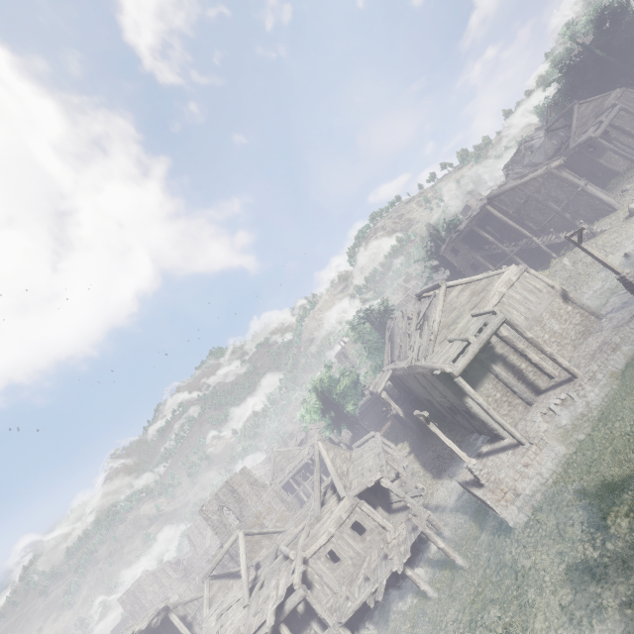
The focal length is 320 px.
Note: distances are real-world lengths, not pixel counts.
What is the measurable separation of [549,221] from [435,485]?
89.3 ft

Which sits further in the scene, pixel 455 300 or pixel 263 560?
pixel 263 560

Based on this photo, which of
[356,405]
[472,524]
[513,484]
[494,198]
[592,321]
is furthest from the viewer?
[356,405]

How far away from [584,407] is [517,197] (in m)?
24.1

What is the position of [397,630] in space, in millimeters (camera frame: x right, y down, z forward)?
(4123, 16010, 16188)

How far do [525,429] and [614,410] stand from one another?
12.8 ft

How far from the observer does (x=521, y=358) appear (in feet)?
63.3

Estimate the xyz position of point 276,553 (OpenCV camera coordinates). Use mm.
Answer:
(-3273, 19273, 25859)

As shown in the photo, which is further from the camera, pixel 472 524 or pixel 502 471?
pixel 472 524

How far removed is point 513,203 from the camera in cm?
3241

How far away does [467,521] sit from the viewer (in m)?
17.6

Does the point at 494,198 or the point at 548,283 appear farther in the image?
the point at 494,198

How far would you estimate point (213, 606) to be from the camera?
2191 centimetres

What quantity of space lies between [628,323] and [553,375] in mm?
4464

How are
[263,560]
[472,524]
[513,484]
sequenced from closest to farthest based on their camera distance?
1. [513,484]
2. [472,524]
3. [263,560]

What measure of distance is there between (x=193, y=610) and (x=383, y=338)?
3318 centimetres

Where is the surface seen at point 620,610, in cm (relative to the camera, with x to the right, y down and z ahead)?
(883, 854, 922)

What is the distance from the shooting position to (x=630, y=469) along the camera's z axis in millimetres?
12133

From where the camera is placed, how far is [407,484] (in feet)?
71.6

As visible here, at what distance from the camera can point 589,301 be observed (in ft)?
75.0

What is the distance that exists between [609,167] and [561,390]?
30532 mm

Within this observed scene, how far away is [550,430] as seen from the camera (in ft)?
55.0

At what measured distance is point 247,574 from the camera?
21.5 m
